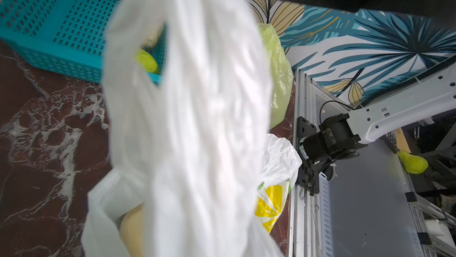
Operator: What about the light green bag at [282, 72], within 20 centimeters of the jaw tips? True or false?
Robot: False.
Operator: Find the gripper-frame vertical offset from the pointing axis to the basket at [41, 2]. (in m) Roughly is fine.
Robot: up by 0.09
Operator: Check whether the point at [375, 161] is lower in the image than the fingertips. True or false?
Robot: False.
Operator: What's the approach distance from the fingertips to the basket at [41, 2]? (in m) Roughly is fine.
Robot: 0.30
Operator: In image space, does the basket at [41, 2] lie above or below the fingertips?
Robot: Above.
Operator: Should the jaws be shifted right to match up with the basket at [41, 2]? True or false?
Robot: False.
